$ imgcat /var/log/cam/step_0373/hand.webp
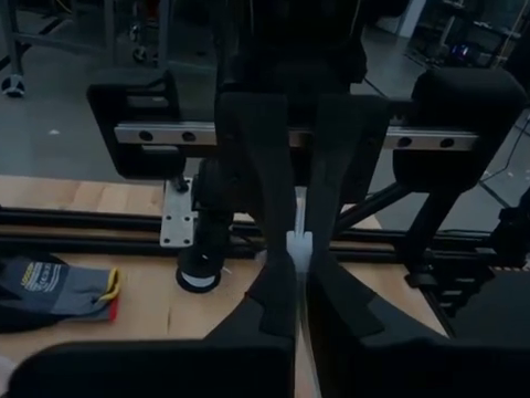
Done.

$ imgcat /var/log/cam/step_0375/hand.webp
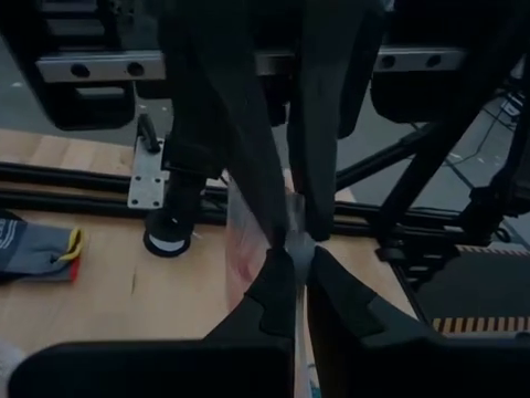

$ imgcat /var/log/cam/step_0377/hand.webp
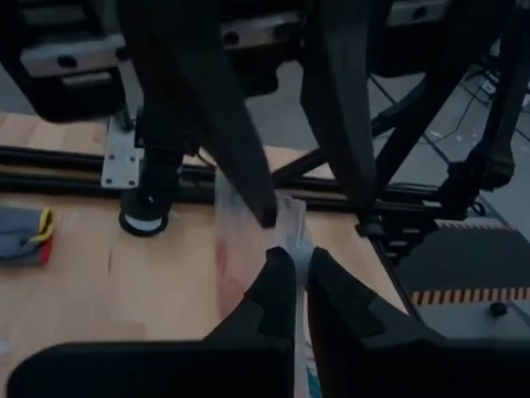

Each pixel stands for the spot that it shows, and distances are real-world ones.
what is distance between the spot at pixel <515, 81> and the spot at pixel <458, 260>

Approx. 1.40m

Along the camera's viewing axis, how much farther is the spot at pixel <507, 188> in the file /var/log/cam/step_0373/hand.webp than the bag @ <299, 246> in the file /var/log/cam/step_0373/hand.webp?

Approx. 2.56m

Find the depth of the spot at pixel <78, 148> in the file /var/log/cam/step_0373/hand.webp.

Approx. 2.01m

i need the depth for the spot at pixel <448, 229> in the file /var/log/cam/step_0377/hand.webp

Approx. 1.96m

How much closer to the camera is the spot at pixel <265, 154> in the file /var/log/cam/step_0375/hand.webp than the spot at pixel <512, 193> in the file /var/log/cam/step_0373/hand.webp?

2.52m

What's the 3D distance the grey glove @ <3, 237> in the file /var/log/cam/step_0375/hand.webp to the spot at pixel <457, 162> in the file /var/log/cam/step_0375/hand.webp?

Approx. 3.04m

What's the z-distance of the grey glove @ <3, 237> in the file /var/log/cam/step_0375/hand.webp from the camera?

Approx. 0.42m

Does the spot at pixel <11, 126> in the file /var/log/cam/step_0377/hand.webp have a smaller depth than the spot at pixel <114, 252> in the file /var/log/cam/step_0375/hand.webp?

No

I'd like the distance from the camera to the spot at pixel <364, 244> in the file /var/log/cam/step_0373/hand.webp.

Approx. 0.66m

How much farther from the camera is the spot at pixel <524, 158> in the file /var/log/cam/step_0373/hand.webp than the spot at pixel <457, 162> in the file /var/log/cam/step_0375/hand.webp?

0.47m

